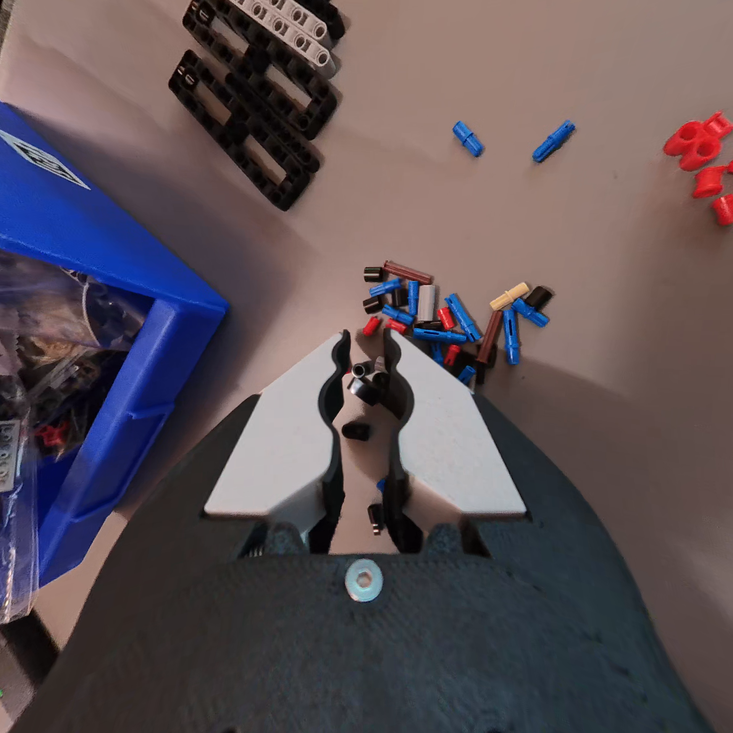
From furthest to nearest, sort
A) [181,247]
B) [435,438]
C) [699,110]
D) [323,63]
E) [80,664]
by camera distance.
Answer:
[181,247]
[323,63]
[699,110]
[435,438]
[80,664]

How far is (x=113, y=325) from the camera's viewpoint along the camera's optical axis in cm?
13.9

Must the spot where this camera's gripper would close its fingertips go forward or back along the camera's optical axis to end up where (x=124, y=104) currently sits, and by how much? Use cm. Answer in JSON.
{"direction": "forward", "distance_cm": 4.4}

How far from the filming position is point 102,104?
0.659 ft

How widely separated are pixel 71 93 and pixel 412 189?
0.826ft

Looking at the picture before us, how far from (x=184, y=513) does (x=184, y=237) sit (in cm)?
18.3

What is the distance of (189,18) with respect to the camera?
169 millimetres

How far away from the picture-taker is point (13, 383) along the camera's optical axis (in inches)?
6.02

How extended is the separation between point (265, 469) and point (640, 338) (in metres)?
0.147

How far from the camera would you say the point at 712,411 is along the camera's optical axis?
0.118 m

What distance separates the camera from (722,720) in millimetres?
124

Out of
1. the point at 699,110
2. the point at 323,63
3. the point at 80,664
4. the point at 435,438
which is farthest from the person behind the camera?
the point at 323,63

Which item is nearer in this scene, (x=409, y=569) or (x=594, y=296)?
(x=409, y=569)

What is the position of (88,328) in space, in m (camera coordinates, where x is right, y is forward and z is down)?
(-0.119, 0.131, -0.016)

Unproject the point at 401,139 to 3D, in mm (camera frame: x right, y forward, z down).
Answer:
(16, 146, -108)

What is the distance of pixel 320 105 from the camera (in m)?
0.148

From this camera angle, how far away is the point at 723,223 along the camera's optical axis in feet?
0.369

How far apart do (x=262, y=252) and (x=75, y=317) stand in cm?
8.9

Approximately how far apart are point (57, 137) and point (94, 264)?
0.692ft

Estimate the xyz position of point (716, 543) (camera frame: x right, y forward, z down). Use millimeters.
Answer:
(137, 120, 69)

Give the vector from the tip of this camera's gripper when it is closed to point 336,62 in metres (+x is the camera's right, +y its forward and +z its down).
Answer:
(-0.015, 0.001, -0.136)

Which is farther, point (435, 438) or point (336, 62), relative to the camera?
point (336, 62)

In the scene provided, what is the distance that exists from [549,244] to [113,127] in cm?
27.2

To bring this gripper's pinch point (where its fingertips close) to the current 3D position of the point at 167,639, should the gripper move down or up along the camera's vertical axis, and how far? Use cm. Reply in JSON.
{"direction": "down", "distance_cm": 5.4}

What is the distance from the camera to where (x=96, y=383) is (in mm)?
188

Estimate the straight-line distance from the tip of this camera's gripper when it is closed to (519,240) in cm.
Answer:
7.9

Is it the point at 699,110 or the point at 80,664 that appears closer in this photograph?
the point at 80,664
